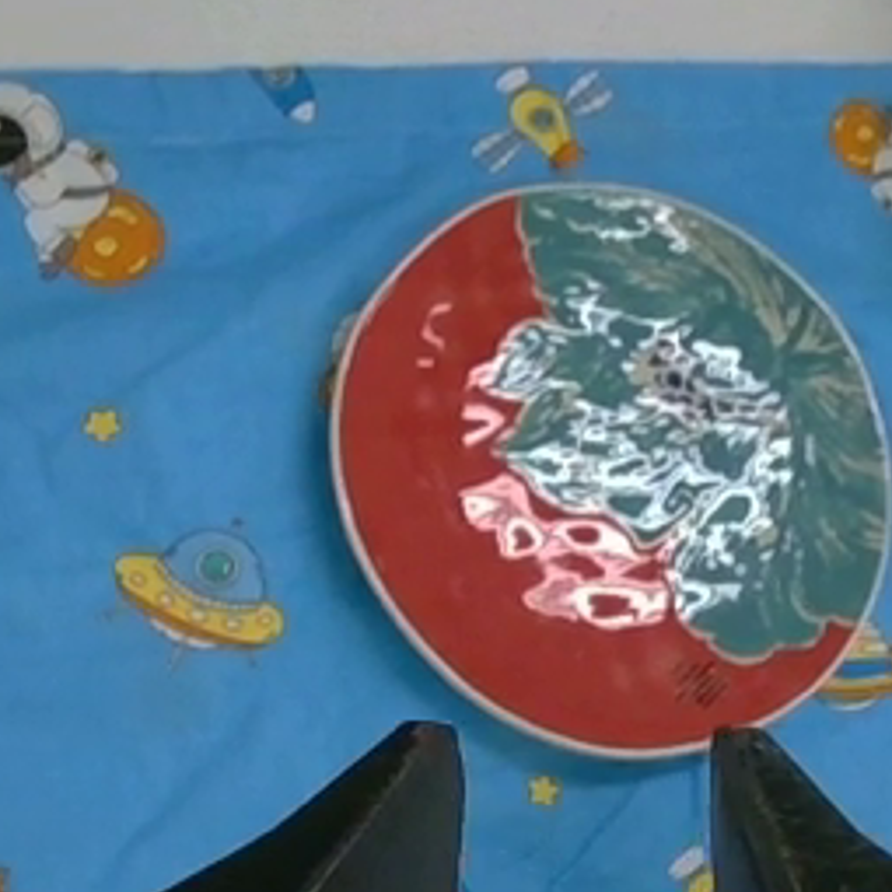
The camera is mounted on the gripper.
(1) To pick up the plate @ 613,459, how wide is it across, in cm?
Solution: 21.3 cm, roughly.
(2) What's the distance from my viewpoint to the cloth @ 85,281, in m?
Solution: 0.466 m.
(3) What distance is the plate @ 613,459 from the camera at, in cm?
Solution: About 51.2 cm from the camera.
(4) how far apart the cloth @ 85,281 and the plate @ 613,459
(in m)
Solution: I get 0.194 m.
